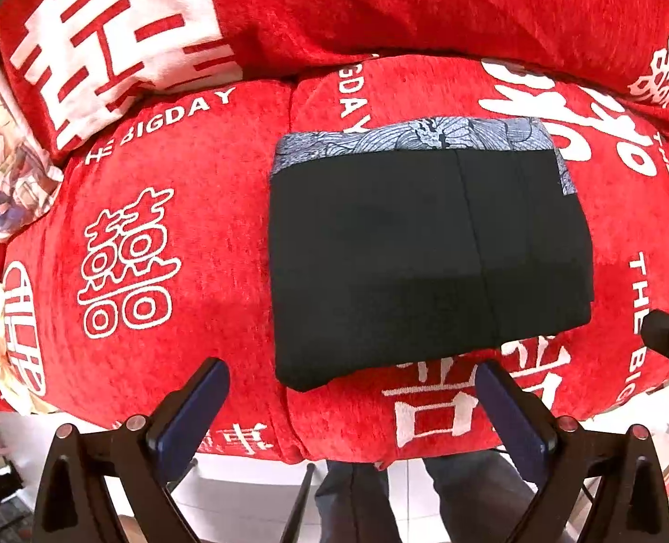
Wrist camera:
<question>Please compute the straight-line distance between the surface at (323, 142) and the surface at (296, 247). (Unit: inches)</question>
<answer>3.5 in</answer>
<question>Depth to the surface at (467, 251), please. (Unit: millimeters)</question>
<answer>202 mm</answer>
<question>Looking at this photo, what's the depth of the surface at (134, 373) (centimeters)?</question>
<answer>28.8 cm</answer>
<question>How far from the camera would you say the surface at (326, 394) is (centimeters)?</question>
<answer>28.0 cm</answer>
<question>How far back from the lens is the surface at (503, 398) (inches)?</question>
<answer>3.3 in</answer>
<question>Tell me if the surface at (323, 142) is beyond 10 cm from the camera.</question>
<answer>Yes</answer>
